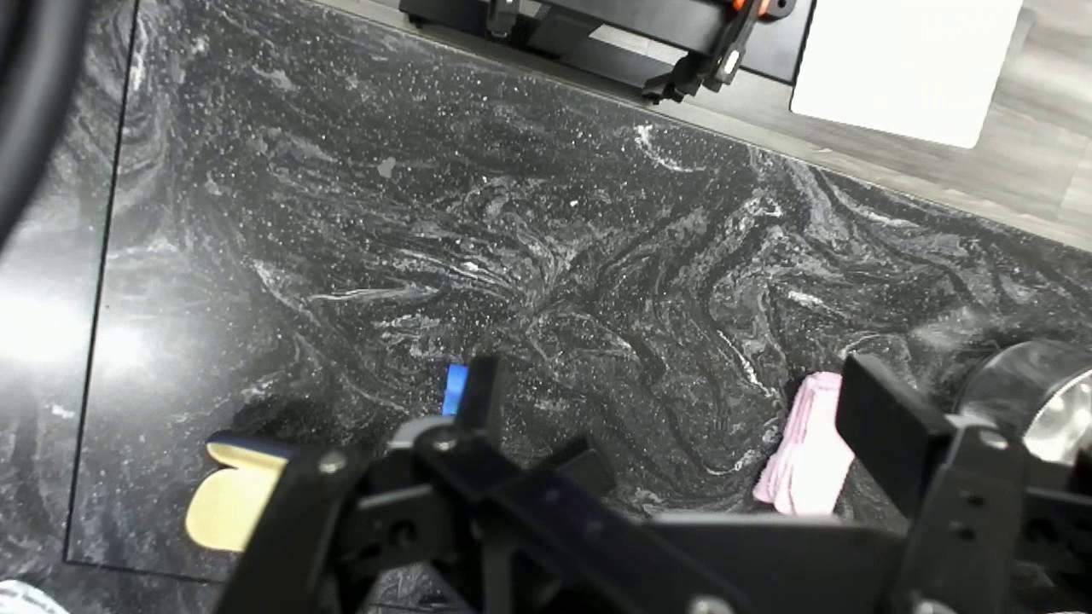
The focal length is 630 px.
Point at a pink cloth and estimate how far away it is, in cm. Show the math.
Location: (802, 480)
Edges: (784, 432), (850, 462)
Apparent span = √((850 − 784)² + (462 − 432)²) = 72 px
Actual span ≈ 6.8 cm
Distance from the camera = focal length × actual span / apparent span = 630 × 6.8 / 72 = 59.5 cm
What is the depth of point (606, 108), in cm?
50.6
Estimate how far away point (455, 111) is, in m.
0.49
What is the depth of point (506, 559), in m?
0.10
